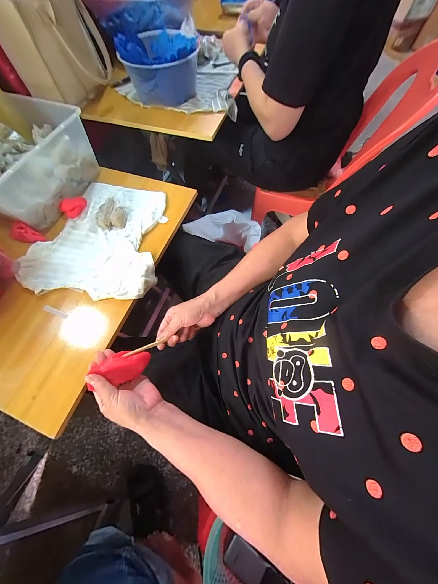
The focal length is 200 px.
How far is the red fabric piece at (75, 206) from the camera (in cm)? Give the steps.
Edge pixels: (59, 206), (86, 206)
Real size ≈ 6.7 cm
Size in pixels = 86 − 59 = 27 px
Distance from the camera = focal length × real size / size in pixels = 200 × 6.7 / 27 = 49.6 cm
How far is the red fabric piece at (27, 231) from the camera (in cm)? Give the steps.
Edge pixels: (13, 223), (45, 241)
Real size ≈ 8.6 cm
Size in pixels = √((45 − 13)² + (241 − 223)²) = 37 px
Distance from the camera = focal length × real size / size in pixels = 200 × 8.6 / 37 = 46.5 cm
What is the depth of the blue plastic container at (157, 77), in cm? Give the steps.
Edge pixels: (116, 56), (197, 56)
Real size ≈ 24.1 cm
Size in pixels = 197 − 116 = 81 px
Distance from the camera = focal length × real size / size in pixels = 200 × 24.1 / 81 = 59.5 cm
